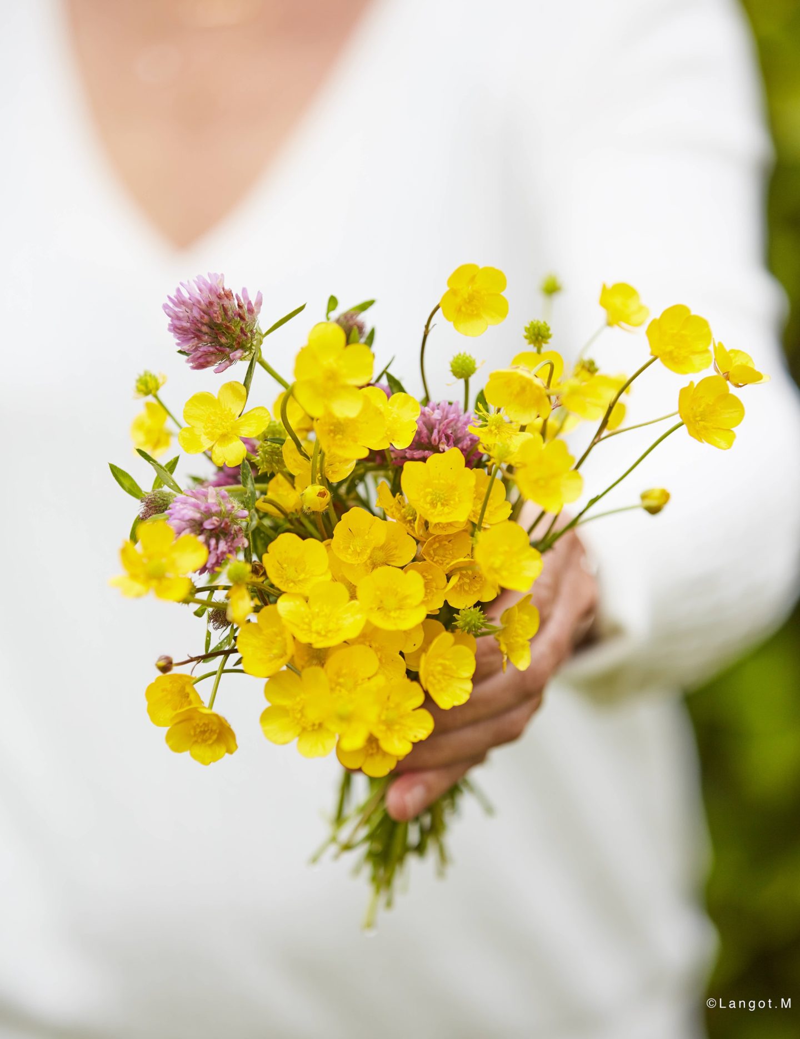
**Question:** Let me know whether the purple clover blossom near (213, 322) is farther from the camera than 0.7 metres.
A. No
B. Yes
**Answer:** A

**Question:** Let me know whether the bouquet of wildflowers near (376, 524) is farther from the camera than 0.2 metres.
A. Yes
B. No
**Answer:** A

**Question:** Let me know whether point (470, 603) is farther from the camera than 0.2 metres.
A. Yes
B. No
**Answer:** A

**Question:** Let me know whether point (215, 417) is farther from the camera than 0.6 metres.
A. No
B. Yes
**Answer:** A

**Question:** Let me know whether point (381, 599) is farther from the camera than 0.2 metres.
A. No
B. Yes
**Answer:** B

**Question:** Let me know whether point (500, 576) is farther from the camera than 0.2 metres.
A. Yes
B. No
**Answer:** A

